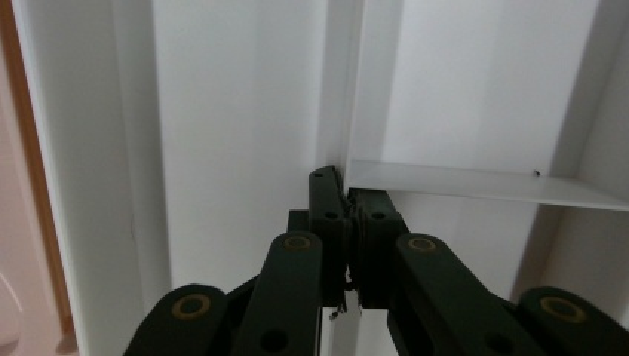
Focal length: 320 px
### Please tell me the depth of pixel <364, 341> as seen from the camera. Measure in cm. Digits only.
16.3

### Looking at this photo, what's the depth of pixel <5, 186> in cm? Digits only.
12.7

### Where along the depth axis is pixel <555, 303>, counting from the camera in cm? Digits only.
5.5

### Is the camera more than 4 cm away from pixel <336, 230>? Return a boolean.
true

